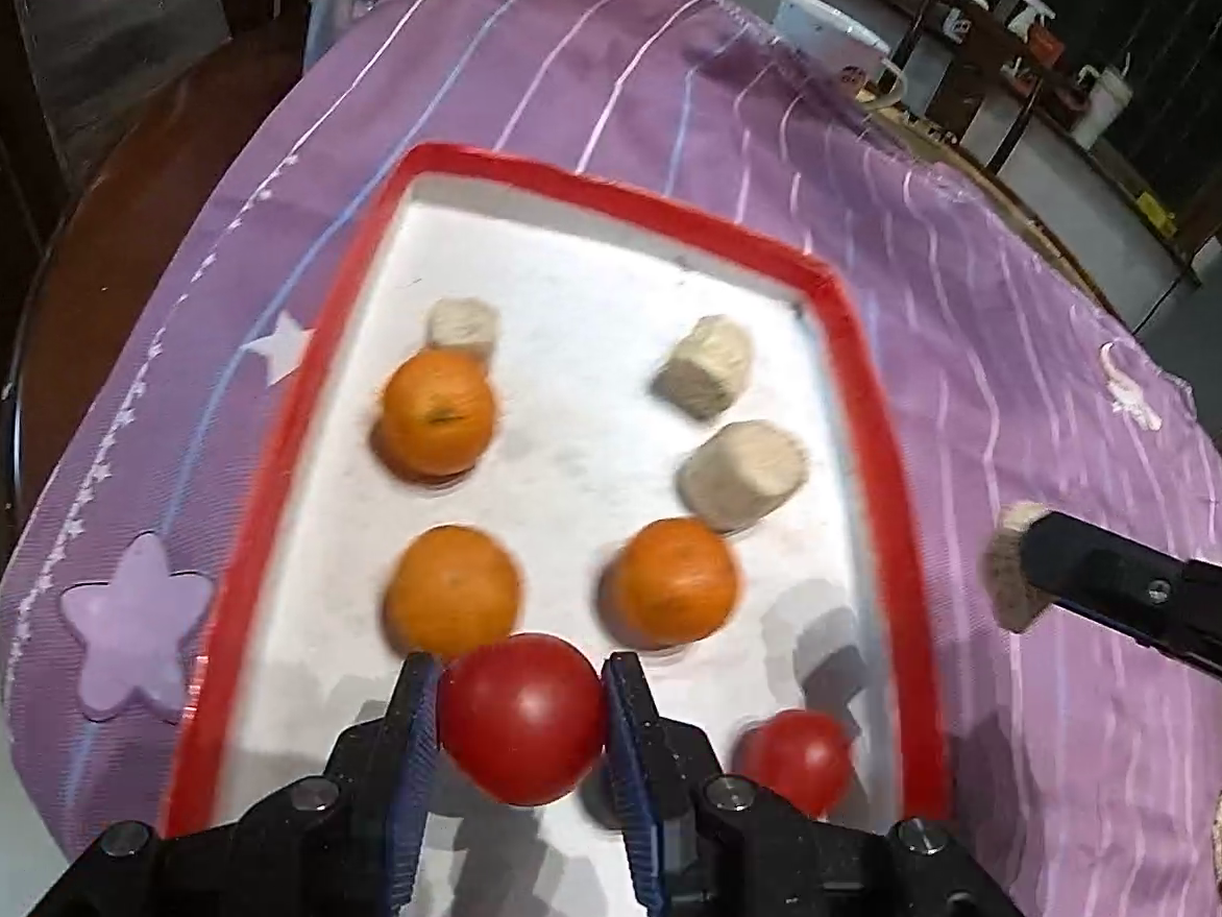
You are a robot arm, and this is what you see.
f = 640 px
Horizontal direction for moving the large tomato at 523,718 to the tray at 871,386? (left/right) Right.
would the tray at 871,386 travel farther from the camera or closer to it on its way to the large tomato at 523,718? Closer.
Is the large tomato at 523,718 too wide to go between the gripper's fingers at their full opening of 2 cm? Yes.
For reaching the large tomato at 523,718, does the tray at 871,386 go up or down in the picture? Down.
